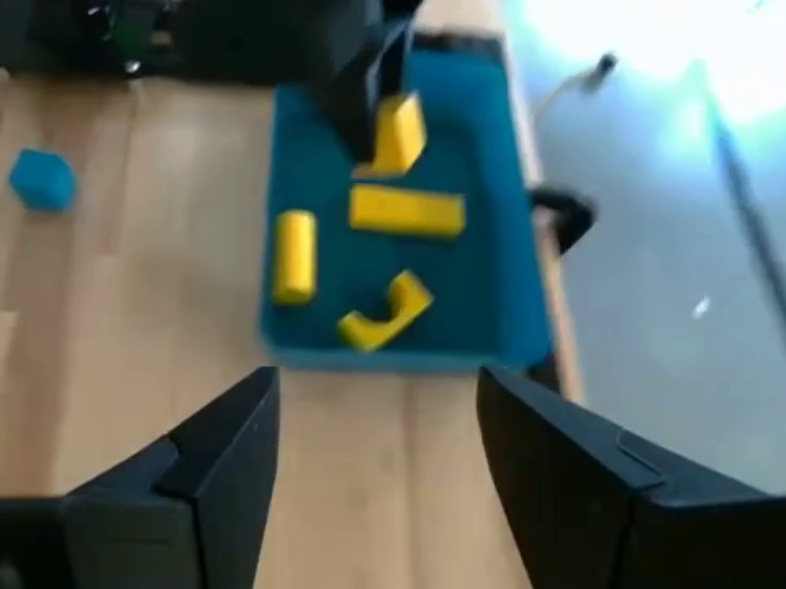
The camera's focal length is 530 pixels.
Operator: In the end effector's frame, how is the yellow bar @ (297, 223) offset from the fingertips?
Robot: left by 3.8 cm, down by 3.1 cm, forward by 28.4 cm
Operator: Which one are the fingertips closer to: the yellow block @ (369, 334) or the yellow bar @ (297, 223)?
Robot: the yellow block
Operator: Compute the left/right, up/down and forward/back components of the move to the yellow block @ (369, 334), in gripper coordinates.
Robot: right by 1.3 cm, down by 9.5 cm, forward by 23.1 cm
